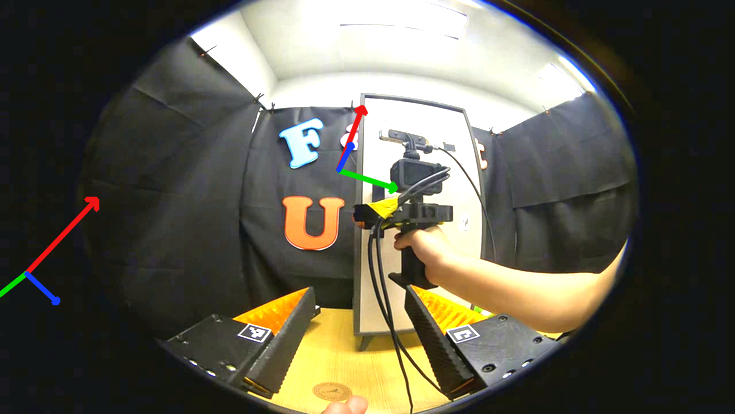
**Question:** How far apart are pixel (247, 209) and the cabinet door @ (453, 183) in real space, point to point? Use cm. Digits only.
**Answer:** 92.7

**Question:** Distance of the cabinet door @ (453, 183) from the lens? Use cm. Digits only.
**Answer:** 47.6

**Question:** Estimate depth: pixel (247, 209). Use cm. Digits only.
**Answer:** 81.2

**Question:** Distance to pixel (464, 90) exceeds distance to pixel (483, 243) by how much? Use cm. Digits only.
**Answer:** 97.4

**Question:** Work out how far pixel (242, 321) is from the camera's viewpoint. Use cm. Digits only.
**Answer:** 7.3

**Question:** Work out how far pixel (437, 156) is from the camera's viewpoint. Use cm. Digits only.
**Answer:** 48.8

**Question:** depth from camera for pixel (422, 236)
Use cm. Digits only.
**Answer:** 25.5

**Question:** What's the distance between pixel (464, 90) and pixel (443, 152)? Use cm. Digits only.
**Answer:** 181.6

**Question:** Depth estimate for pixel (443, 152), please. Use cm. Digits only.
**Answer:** 49.0

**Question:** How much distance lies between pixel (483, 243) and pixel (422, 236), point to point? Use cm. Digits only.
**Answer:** 33.7

